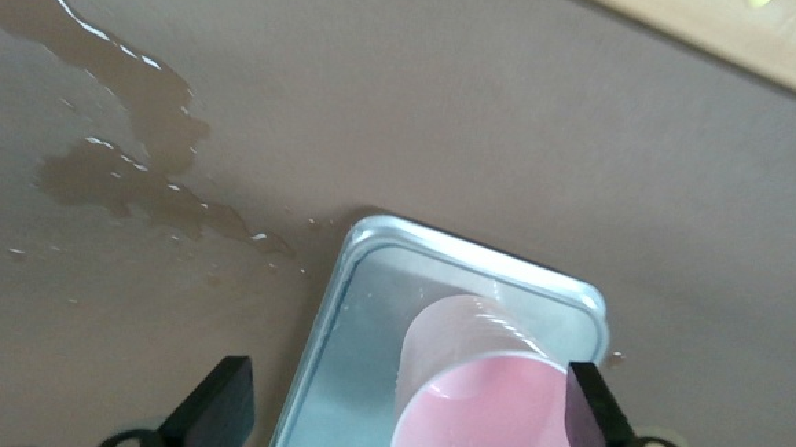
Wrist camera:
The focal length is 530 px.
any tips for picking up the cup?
Grip gently so it doesn't get crushed

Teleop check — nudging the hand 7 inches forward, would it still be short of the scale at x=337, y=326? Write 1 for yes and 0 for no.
0

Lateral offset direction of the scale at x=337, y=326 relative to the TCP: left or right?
left

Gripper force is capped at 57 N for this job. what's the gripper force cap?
57 N

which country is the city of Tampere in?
Finland

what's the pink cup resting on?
The pink cup is lying on a shiny silver tray.

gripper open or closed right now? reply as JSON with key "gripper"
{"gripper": "open"}

